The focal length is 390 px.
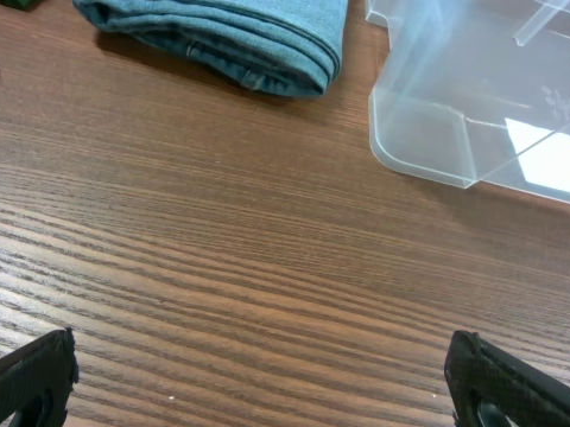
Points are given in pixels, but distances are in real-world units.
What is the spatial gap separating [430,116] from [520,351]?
5.59 inches

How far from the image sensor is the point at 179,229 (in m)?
0.203

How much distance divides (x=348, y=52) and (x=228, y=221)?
0.641ft

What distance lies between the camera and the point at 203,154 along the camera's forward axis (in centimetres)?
23.1

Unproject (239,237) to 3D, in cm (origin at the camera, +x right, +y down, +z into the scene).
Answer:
(-2.5, 1.3, 21.0)

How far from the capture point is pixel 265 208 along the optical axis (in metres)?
0.224

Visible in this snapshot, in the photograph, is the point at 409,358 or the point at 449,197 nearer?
the point at 409,358

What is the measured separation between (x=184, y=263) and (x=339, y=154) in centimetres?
12.7

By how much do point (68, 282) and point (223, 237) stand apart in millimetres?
78

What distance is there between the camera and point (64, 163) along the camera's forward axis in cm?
20.4

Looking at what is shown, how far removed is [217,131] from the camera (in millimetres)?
243

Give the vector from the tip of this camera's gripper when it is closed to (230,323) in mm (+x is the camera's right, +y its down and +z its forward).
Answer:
(-20, 19, 91)

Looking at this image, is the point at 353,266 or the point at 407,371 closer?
the point at 407,371

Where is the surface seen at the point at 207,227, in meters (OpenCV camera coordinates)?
(-0.043, 0.007, 0.208)

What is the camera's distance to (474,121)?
0.731 feet

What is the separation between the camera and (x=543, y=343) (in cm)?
22.9

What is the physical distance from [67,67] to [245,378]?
218 millimetres

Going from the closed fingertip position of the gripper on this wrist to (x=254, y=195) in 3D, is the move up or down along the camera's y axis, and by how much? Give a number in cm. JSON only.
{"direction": "up", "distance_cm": 4.5}

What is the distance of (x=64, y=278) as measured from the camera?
0.174m

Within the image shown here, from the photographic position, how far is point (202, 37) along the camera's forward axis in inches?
9.29

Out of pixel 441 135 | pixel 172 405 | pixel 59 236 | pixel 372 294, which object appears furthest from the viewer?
pixel 441 135

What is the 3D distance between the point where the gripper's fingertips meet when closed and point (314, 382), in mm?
101

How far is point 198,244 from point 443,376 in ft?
0.472

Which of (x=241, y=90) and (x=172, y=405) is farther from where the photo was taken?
(x=241, y=90)

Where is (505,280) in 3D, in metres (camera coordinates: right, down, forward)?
(0.136, 0.042, 0.245)

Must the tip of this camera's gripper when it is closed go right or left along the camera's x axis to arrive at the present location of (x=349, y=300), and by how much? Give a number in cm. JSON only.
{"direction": "right", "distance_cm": 4.1}

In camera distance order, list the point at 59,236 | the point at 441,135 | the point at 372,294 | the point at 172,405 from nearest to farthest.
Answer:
the point at 172,405, the point at 59,236, the point at 372,294, the point at 441,135
